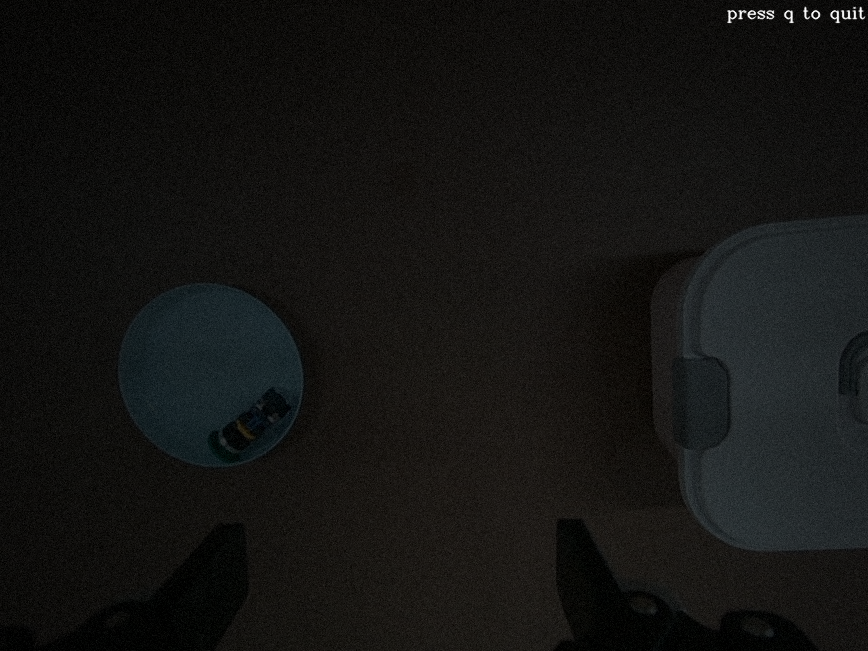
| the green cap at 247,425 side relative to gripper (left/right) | left |
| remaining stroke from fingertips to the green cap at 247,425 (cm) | 33.0 |
